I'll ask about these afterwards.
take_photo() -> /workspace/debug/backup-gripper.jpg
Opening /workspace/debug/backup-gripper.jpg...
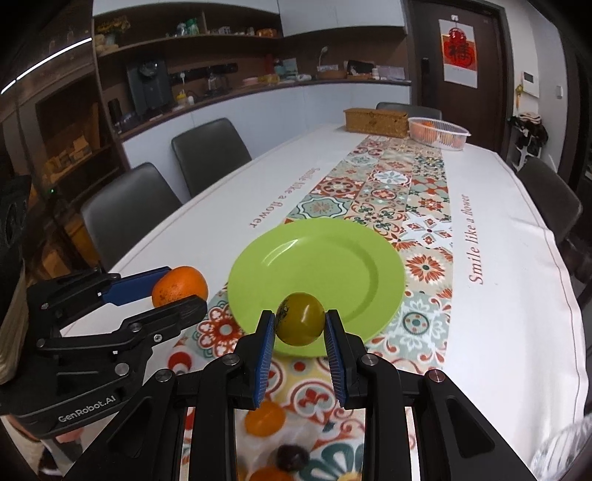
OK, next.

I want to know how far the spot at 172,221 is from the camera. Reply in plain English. The range from the camera to the spot at 172,221 is 47.1 cm.
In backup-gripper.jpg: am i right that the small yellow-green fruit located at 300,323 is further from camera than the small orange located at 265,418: no
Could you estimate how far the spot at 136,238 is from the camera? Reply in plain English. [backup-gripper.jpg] Looking through the camera, the spot at 136,238 is about 69.0 cm away.
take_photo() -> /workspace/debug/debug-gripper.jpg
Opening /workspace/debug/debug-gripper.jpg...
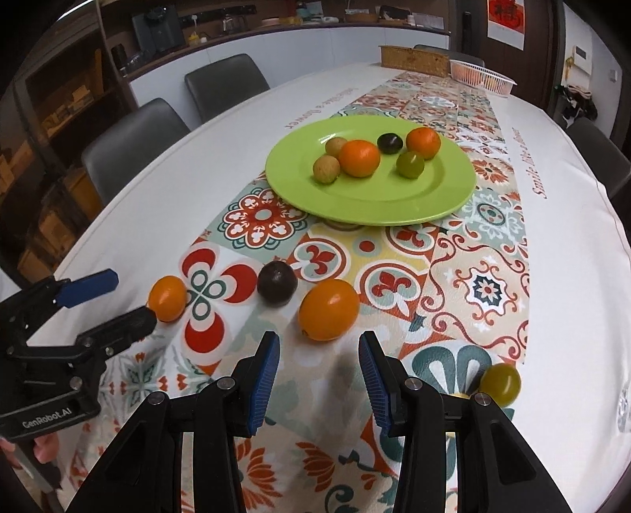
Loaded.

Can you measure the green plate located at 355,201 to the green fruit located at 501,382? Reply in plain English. The Euclidean distance from the green plate located at 355,201 to the green fruit located at 501,382 measures 17.1 cm.
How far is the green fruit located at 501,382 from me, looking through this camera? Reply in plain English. The image puts the green fruit located at 501,382 at a depth of 9.5 cm.
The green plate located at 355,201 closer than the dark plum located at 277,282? no
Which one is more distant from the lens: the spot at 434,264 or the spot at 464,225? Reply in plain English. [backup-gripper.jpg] Comparing how far the spot at 434,264 and the spot at 464,225 are from the camera, the farther is the spot at 464,225.
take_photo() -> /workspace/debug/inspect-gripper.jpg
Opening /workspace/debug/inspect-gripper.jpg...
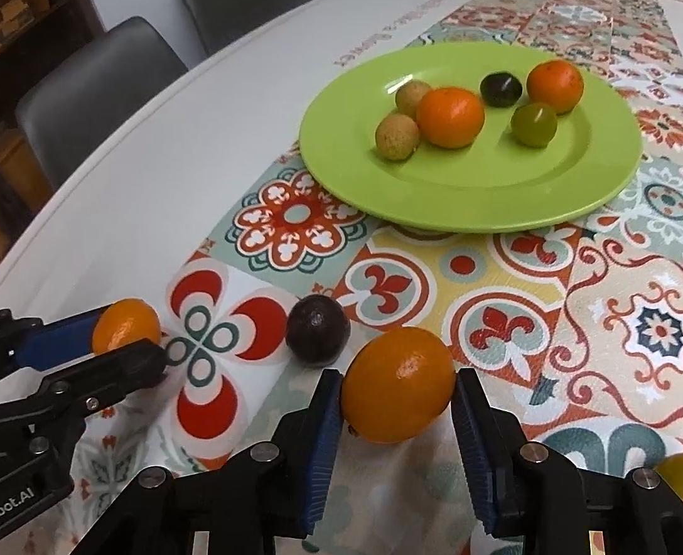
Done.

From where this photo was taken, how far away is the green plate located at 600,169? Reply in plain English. The camera's distance to the green plate located at 600,169 comes out to 16.5 cm.
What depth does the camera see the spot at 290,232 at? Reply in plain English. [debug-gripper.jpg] The camera depth at the spot at 290,232 is 20.0 cm.
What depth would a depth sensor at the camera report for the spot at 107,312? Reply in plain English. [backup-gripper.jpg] Looking through the camera, the spot at 107,312 is about 28.9 cm away.
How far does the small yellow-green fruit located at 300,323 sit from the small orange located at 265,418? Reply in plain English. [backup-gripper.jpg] The direct distance between the small orange located at 265,418 and the small yellow-green fruit located at 300,323 works out to 11.5 cm.
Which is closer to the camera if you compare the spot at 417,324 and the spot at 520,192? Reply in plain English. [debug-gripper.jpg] In the depth comparison of the spot at 417,324 and the spot at 520,192, the closer one is the spot at 417,324.
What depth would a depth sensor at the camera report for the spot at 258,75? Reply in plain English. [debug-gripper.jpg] The spot at 258,75 sits 83.6 cm from the camera.
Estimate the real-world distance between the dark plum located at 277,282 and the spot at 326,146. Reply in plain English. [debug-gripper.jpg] The Euclidean distance from the dark plum located at 277,282 to the spot at 326,146 measures 16.9 cm.
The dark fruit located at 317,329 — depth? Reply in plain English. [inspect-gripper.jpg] Measured from the camera, the dark fruit located at 317,329 is 15.1 cm away.
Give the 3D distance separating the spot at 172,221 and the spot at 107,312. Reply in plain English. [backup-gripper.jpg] The segment joining the spot at 172,221 and the spot at 107,312 has a length of 26.0 cm.
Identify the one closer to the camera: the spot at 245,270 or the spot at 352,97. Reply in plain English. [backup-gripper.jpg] Out of the spot at 245,270 and the spot at 352,97, closest to the camera is the spot at 245,270.
